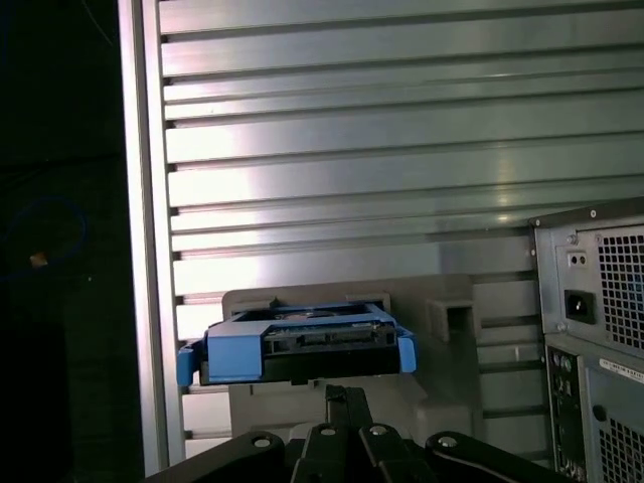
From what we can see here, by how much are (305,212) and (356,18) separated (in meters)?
0.18

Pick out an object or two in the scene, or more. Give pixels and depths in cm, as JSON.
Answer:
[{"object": "blue rails", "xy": [192, 360], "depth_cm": 18.9}]

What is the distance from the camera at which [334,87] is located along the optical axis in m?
0.36

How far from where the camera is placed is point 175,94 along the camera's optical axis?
0.36 meters

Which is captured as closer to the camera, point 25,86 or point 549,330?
point 549,330

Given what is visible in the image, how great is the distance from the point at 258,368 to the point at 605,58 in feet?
1.32

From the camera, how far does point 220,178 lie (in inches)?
14.03

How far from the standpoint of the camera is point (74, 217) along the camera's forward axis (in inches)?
45.61

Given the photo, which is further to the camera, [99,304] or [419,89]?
[99,304]

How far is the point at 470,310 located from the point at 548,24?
0.27m

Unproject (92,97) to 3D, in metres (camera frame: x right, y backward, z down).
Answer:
(-0.688, -1.175, -0.445)

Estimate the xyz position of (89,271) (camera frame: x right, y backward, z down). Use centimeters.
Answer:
(-68.1, -115.1, 7.2)

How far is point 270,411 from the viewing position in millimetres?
340

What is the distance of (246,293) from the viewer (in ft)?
1.14

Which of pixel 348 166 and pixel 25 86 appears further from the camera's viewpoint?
pixel 25 86

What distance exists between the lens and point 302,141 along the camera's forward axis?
356mm

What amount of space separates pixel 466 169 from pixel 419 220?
0.06m

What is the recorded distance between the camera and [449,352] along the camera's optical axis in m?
0.34
